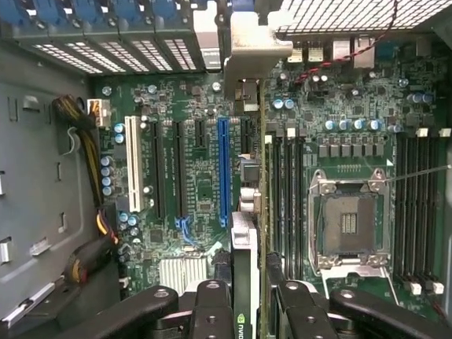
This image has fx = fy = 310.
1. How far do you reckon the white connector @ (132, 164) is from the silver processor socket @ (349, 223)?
8.2 inches.
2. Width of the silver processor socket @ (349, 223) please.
3.0 inches.
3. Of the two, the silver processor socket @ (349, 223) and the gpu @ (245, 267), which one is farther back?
The silver processor socket.
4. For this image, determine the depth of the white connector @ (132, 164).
10.8 inches.
